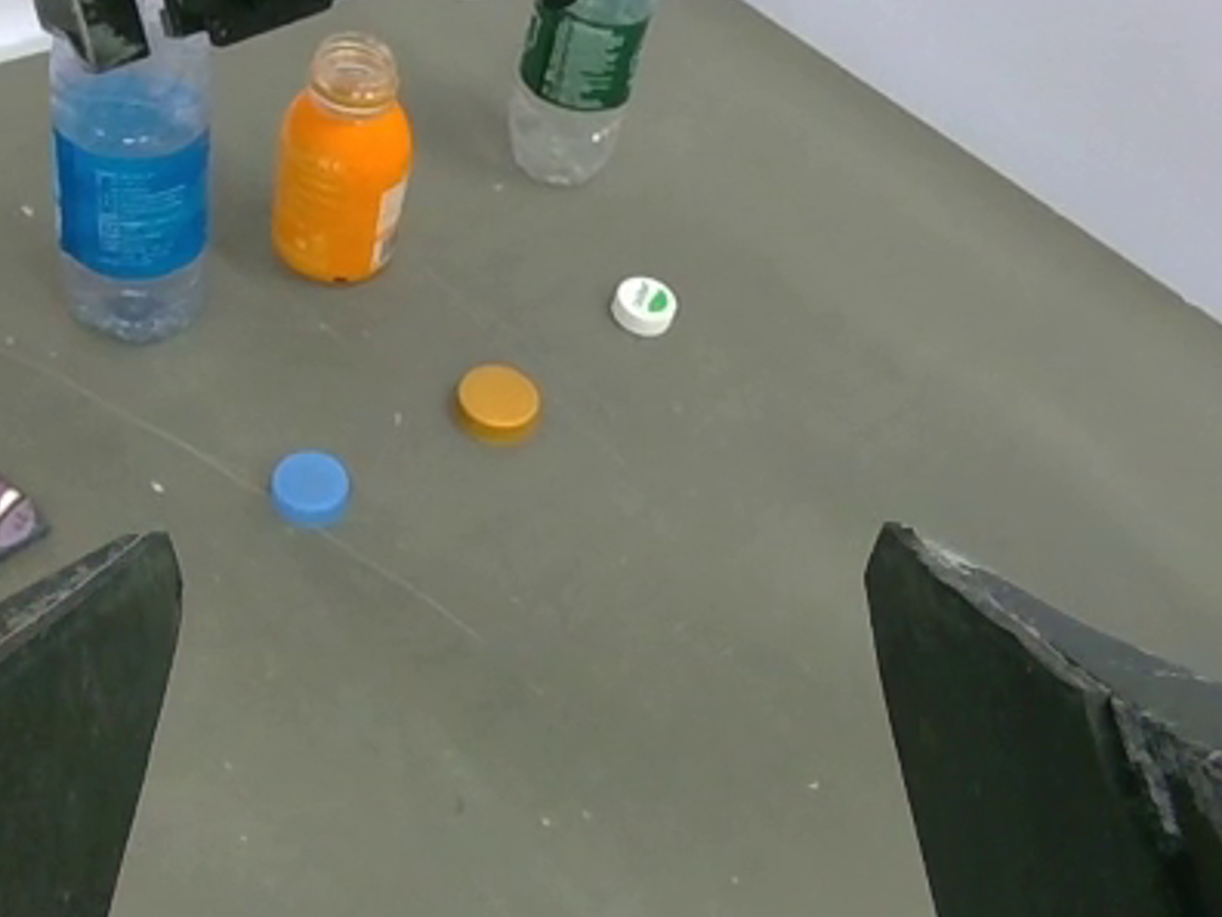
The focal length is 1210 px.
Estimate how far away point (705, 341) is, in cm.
63.6
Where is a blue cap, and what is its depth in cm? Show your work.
Position in the image: (313, 483)
Edges: (273, 489), (350, 489)
Apparent size = 350 - 273 = 77 px
Real size ~ 3.3 cm
Distance from the camera = focal length * real size / apparent size = 1210 * 3.3 / 77 = 51.9 cm
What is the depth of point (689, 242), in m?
0.689
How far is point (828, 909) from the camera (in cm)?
44.5
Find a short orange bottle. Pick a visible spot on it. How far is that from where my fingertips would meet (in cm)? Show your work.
Where the fingertips would meet: pixel (517, 562), depth ~ 14.9 cm
Short orange bottle: pixel (347, 134), depth ~ 54.9 cm
Forward = object depth - fingertip depth = 54.9 - 14.9 = 40.0 cm
Right of the fingertips ~ -7.5 cm
Down from the fingertips ~ -14.3 cm
Total distance = sqrt(forward**2 + right**2 + down**2) = sqrt(40.0**2 + (-7.5)**2 + (-14.3)**2) = 43.1 cm
